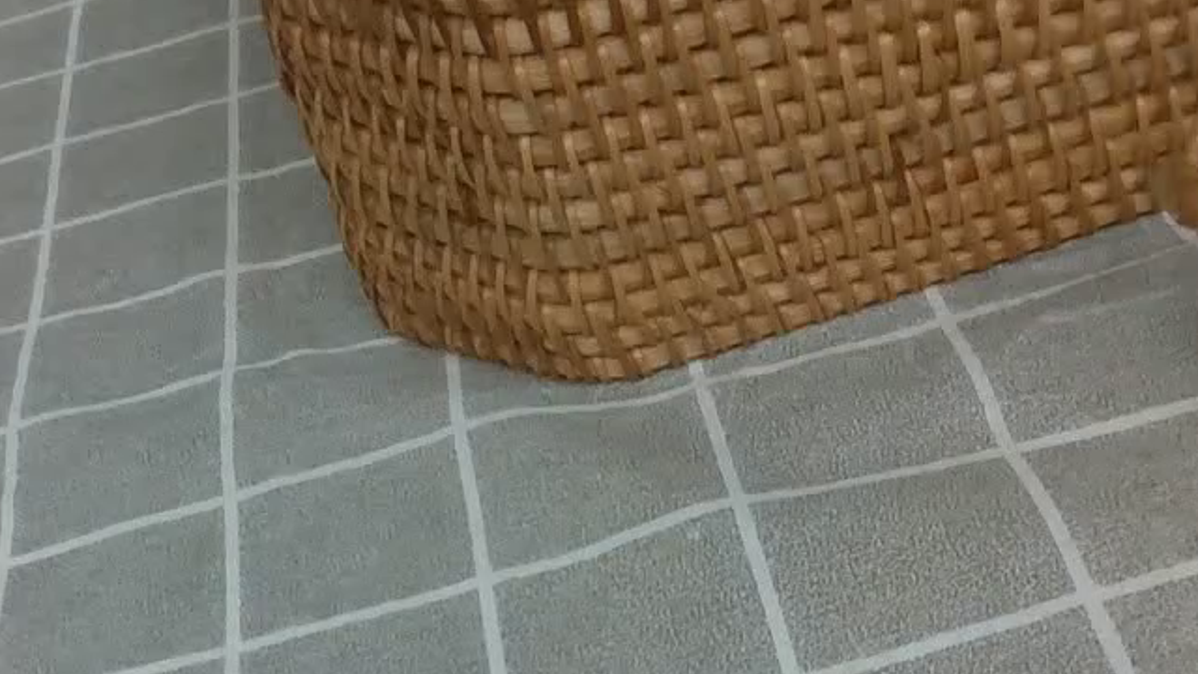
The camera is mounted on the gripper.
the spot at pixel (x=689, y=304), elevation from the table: 0.6 in
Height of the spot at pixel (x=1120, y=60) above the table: 1.5 in
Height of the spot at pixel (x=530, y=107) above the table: 2.6 in
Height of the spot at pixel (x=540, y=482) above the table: 0.0 in
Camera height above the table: 8.8 in
